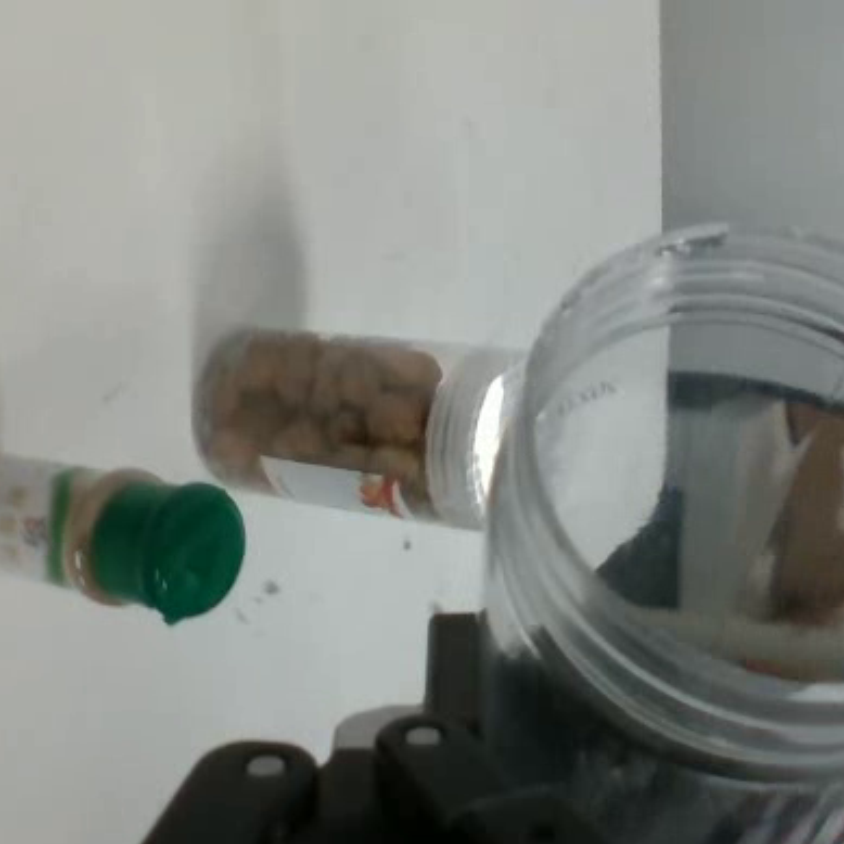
Q: Give your best guess for how wide the green cap at (168,543) is.
A: About 3.8 centimeters, judging by the image.
Q: How much distance lies between the jar at (369,424) and the small green-capped spice bottle at (124,536), point to point?
A: About 12.6 centimeters apart.
Q: distance camera the jar at (369,424)
A: Estimated at 44.4 centimeters.
Q: Compute the depth of the small green-capped spice bottle at (124,536) in camera coordinates.
A: Around 33.6 centimeters.
